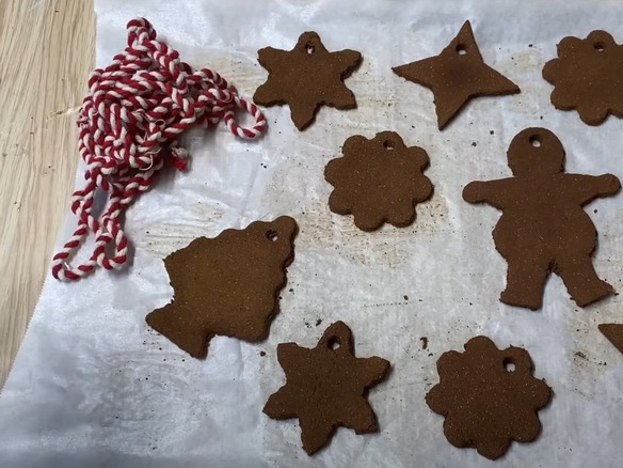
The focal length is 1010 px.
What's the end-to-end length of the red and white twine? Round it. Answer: approx. 0.13m
